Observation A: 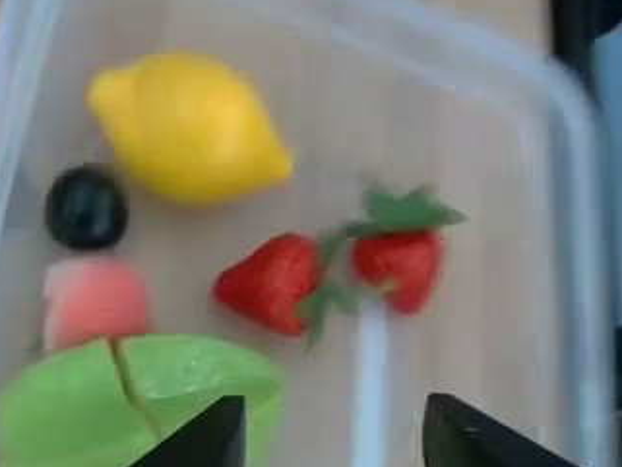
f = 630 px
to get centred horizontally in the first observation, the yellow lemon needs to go right.
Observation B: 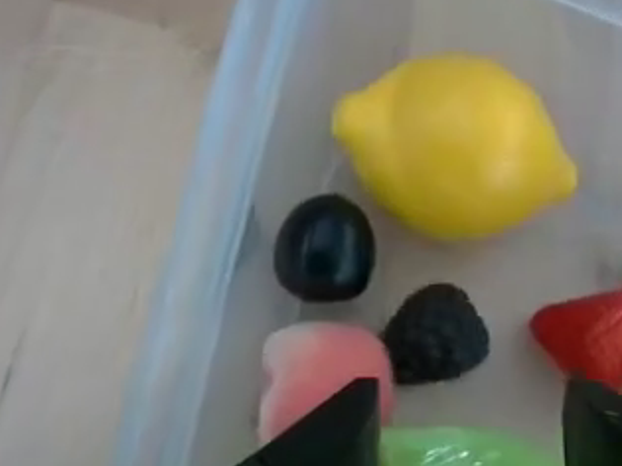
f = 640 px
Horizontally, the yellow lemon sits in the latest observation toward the right.
